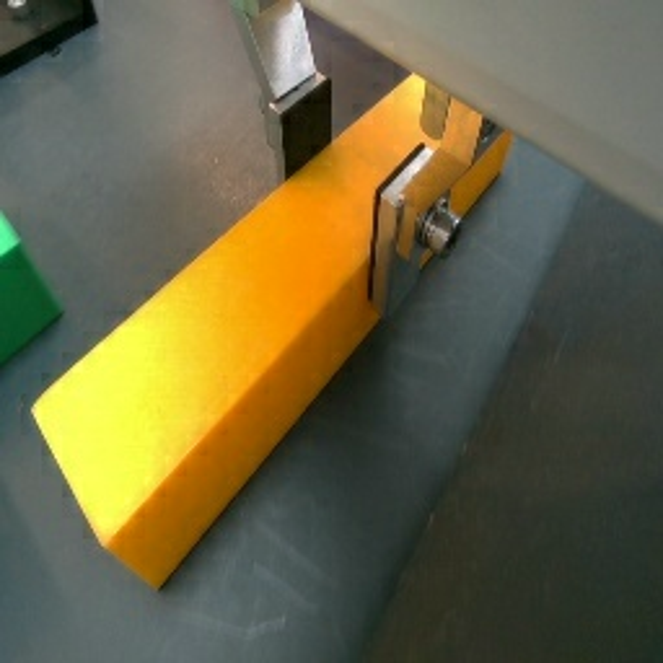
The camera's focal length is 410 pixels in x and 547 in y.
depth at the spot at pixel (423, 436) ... 141 millimetres
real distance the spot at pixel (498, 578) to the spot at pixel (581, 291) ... 87 millimetres
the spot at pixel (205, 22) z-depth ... 250 millimetres
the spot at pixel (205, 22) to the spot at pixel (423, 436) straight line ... 232 millimetres
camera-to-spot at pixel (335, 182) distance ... 136 millimetres
